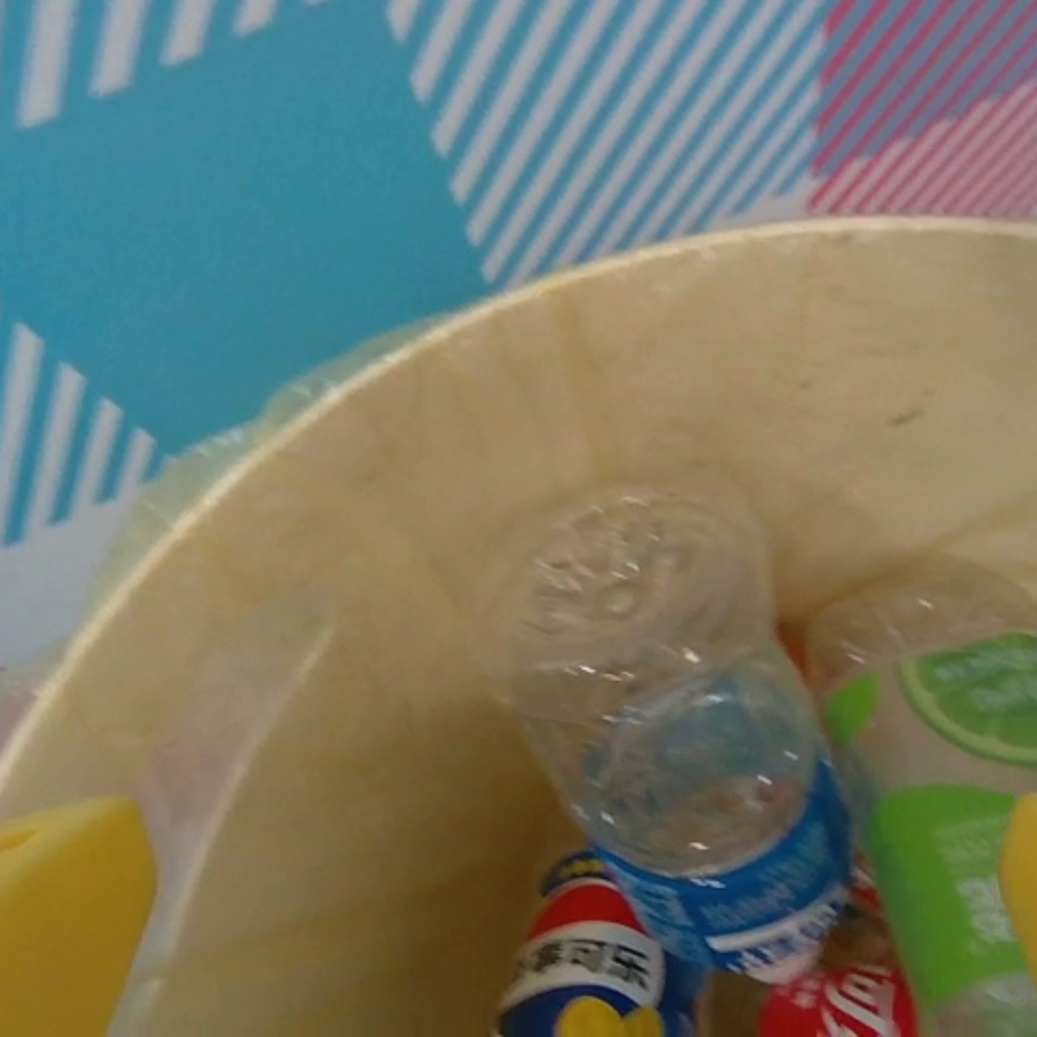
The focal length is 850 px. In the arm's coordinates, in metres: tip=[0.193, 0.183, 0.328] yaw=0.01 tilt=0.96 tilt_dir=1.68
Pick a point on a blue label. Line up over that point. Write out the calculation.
Blue label: at (757, 919)
Going straight down, the gripper lands at: (643, 914)
Error right in the image: about 0.026 m
Error up in the image: about -0.001 m
Image right, in the arm's axes = (cos(yaw), sin(yaw)) = (cos(0.01), sin(0.01)) = (1.000, 0.010)
Image up, in the arm's axes = (-sin(yaw), cos(yaw)) = (-0.010, 1.000)
Move = error right * image right + error up * image up = 0.026 * (1.000, 0.010) + (-0.001) * (-0.010, 1.000) = (0.026, -0.001) m
Target = tip + move = (0.193, 0.183) + (0.026, -0.001) = (0.219, 0.182) m
Distance to move = sqrt(0.026^2 + (-0.001)^2) = 0.026 m
Lined up to begin with (within 0.02 m)? 0.026 >= 0.02, so no
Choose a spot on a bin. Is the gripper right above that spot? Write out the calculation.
Bin: at (1035, 400)
Going straight down, the gripper lands at: (643, 914)
Error right in the image: about 0.088 m
Error up in the image: about 0.089 m
Image right, in the arm's axes = (cos(yaw), sin(yaw)) = (cos(0.01), sin(0.01)) = (1.000, 0.010)
Image up, in the arm's axes = (-sin(yaw), cos(yaw)) = (-0.010, 1.000)
Move = error right * image right + error up * image up = 0.088 * (1.000, 0.010) + 0.089 * (-0.010, 1.000) = (0.087, 0.090) m
Target = tip + move = (0.193, 0.183) + (0.087, 0.090) = (0.280, 0.273) m
Distance to move = sqrt(0.087^2 + 0.090^2) = 0.125 m
Lined up (within 0.02 m)? 0.125 >= 0.02, so no
